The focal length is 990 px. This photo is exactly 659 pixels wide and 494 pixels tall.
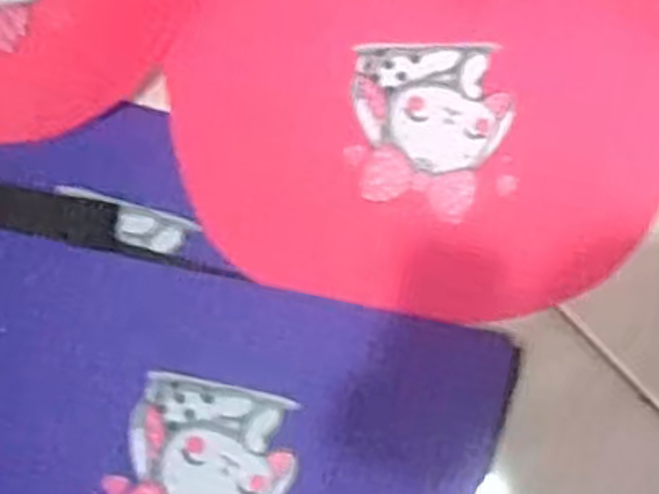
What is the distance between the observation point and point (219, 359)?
0.538 m

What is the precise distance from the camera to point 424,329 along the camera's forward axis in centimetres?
52.7

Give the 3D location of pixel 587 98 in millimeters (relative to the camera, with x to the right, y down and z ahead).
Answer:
(141, -80, 522)

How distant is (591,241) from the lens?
52.5 centimetres

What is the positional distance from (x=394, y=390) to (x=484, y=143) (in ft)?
0.466

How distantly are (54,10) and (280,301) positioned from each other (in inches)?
8.49

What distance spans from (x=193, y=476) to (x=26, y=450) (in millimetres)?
88

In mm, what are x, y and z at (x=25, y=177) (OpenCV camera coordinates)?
(-163, -38, 572)

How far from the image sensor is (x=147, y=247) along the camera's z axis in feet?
1.823

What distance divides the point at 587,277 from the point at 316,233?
15.0 cm

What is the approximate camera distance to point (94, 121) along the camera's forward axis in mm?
574

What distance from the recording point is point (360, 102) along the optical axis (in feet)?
1.784

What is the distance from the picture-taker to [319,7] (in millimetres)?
537

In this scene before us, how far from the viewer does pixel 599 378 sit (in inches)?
20.16

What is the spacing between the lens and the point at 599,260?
0.523 m

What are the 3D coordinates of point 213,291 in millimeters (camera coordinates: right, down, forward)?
(-60, 24, 545)

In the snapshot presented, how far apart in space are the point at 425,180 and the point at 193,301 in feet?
0.462

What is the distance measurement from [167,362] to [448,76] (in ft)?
0.702
